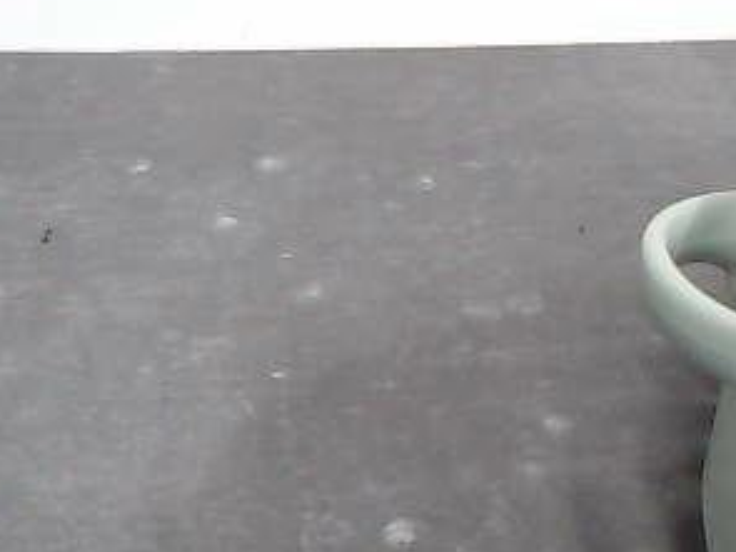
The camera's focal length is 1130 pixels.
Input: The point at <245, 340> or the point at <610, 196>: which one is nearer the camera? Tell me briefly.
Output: The point at <245, 340>, I think.
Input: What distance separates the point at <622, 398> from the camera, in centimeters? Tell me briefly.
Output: About 38.2 cm from the camera.
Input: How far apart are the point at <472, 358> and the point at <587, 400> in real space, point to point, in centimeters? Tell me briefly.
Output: It comes to 4.7 cm.
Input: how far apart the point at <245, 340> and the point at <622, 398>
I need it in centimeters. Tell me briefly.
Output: Around 14.0 cm.
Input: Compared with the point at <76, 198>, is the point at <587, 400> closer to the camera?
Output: yes
